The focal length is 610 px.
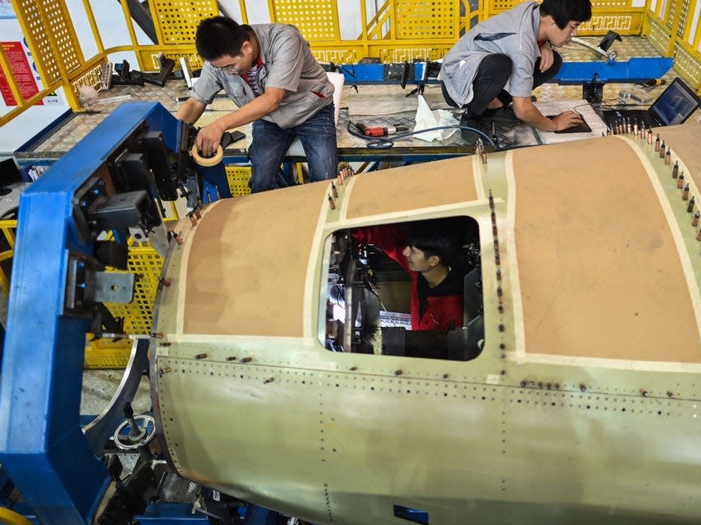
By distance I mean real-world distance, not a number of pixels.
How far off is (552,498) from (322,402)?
1.00 m

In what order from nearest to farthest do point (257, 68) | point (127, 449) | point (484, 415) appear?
point (484, 415) < point (127, 449) < point (257, 68)

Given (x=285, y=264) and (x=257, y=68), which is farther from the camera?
(x=257, y=68)

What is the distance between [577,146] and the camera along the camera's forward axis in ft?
9.95

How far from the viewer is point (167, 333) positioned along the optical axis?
2.79 m

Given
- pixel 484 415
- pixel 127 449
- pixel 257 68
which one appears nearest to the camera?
pixel 484 415

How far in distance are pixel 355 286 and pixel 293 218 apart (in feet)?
1.64

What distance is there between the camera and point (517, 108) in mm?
4974

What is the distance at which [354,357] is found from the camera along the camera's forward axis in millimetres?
2561

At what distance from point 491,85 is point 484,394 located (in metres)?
3.47

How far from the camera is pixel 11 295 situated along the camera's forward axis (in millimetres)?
2454

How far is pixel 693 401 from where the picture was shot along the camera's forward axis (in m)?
2.27

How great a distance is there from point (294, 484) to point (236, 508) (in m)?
0.83

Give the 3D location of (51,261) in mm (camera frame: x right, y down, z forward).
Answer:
(-1177, -5, 2431)

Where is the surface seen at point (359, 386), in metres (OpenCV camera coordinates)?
(0.04, 0.52, 2.53)

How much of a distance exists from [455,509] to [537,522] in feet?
1.11

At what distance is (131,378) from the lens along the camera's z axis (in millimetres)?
3372

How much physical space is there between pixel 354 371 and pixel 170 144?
197 centimetres

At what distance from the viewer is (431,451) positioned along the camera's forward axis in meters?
2.49

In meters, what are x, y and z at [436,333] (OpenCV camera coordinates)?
(0.44, 0.37, 3.15)

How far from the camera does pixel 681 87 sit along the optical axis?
17.5ft

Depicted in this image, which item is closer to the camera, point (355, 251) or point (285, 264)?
point (285, 264)

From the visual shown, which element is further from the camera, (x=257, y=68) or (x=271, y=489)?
(x=257, y=68)
